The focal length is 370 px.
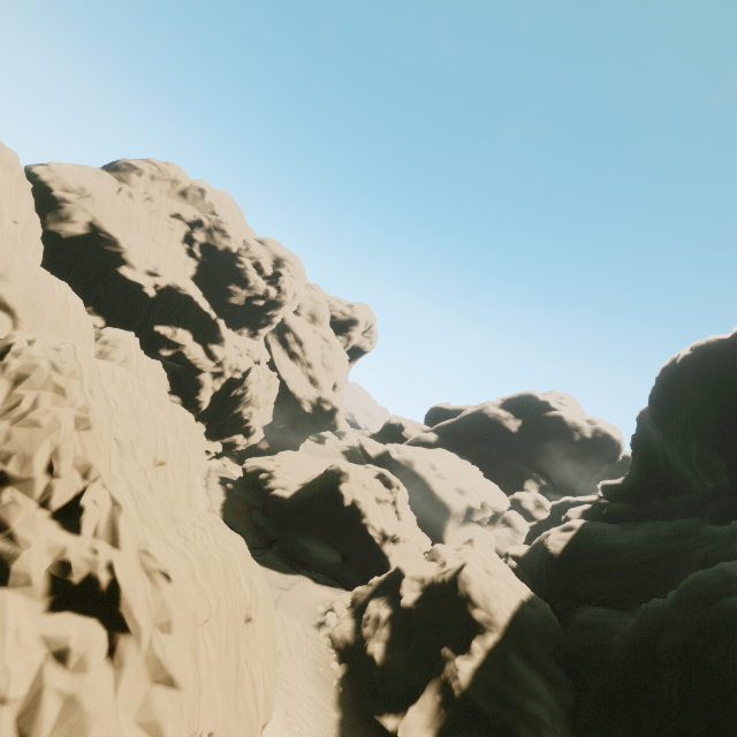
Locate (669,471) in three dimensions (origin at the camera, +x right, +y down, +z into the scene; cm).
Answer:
(3621, 1239, 4431)

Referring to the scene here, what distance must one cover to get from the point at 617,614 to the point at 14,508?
38.4m

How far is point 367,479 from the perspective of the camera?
157 ft

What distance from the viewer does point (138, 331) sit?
169ft

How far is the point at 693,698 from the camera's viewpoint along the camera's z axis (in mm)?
19172

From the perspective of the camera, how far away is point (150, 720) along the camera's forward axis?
1027 centimetres

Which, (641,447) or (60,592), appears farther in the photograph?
(641,447)

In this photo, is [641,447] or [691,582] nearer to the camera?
[691,582]

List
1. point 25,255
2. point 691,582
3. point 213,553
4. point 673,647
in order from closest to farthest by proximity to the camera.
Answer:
point 213,553 < point 673,647 < point 691,582 < point 25,255

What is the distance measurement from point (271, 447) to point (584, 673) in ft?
197

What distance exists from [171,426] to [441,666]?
26920mm

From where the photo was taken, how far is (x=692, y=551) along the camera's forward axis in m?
31.4

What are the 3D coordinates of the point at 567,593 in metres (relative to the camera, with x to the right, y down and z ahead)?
(19.04, 21.57, 35.31)

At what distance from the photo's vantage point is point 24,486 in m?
12.9

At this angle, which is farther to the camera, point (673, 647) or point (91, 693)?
point (673, 647)

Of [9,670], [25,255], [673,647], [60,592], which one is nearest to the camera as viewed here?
[9,670]

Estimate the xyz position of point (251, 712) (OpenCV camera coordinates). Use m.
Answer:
(-4.25, 12.49, 13.39)

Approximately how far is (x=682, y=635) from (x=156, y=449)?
34.7 metres

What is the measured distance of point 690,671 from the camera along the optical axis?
1912 centimetres

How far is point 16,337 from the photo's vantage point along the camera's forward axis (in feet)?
54.7

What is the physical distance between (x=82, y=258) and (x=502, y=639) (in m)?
59.3

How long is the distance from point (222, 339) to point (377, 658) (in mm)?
46822

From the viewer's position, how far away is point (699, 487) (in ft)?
135
